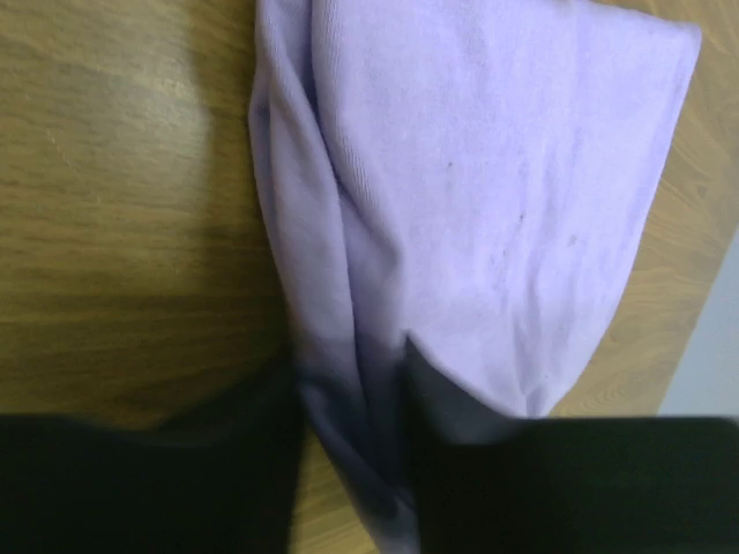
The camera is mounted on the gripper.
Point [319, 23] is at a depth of 11 cm.
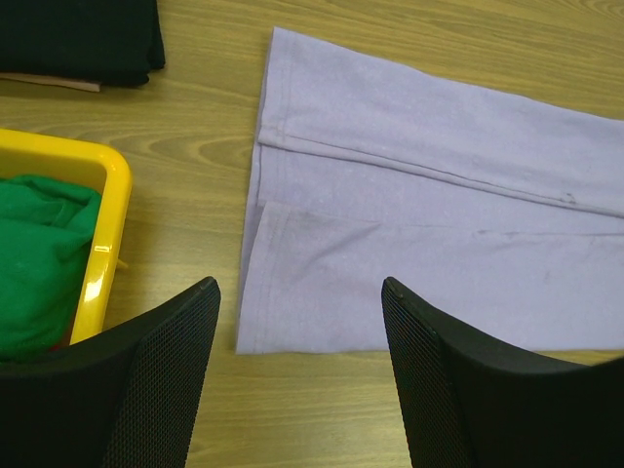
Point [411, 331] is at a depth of 11 cm.
